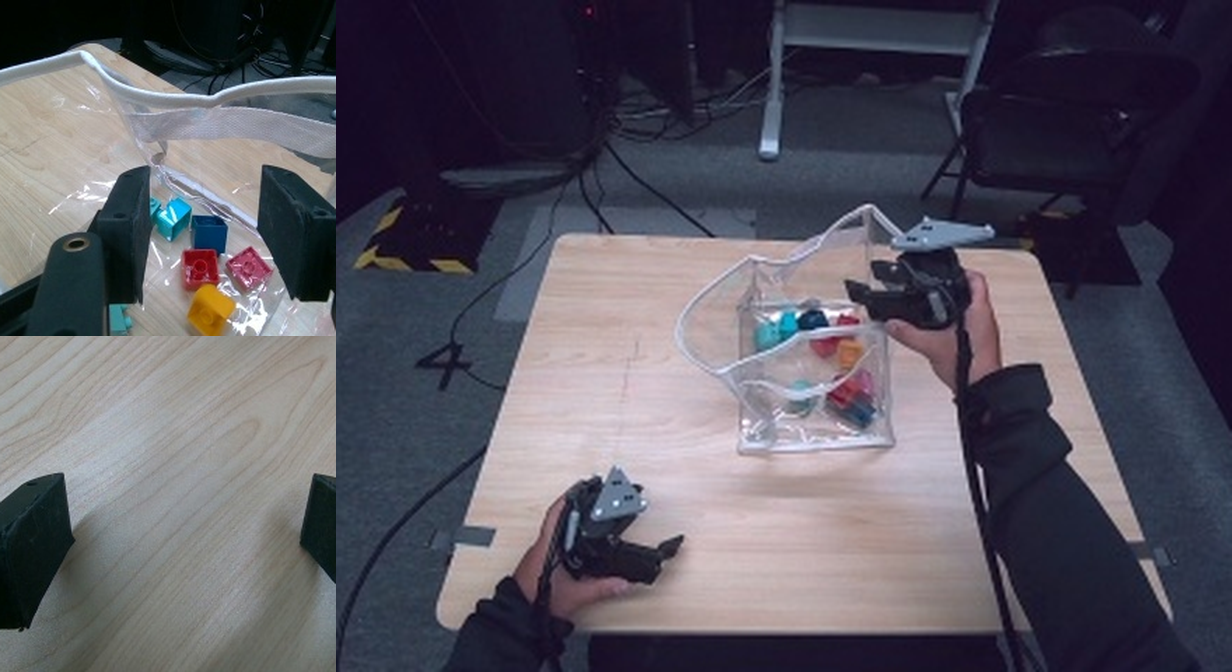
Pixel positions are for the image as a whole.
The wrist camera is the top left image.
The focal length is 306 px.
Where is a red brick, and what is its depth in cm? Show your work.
Pixel: (199, 267)
Endpoints: (181, 270), (217, 268)
Span in the image = sqrt((217 - 181)**2 + (270 - 268)**2) = 36 px
Real span ~ 3.4 cm
Depth = focal length * real span / span in the image = 306 * 3.4 / 36 = 28.9 cm
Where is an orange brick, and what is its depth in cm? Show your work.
Pixel: (209, 307)
Endpoints: (193, 302), (228, 320)
Span in the image = sqrt((228 - 193)**2 + (320 - 302)**2) = 39 px
Real span ~ 3.1 cm
Depth = focal length * real span / span in the image = 306 * 3.1 / 39 = 24.3 cm
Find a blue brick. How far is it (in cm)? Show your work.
Pixel: (209, 233)
Endpoints: (192, 235), (225, 235)
Span in the image = 225 - 192 = 33 px
Real span ~ 3.3 cm
Depth = focal length * real span / span in the image = 306 * 3.3 / 33 = 30.6 cm
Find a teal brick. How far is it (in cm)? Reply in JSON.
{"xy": [174, 216], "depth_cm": 30.5}
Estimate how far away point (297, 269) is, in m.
0.076
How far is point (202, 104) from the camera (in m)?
0.174
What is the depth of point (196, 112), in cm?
22.3
